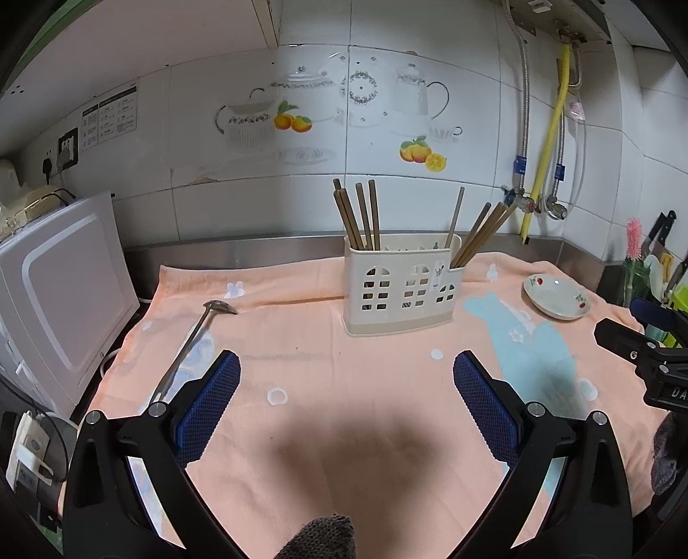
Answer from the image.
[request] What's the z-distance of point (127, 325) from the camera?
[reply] I'd estimate 367 mm.
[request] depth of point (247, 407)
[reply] 270 mm.
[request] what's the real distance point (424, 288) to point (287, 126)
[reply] I'd say 348 mm.
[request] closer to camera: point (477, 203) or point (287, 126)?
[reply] That's point (287, 126).
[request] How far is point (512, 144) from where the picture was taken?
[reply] 450 mm from the camera.
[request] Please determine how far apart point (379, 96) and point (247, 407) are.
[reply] Estimated: 516 mm.
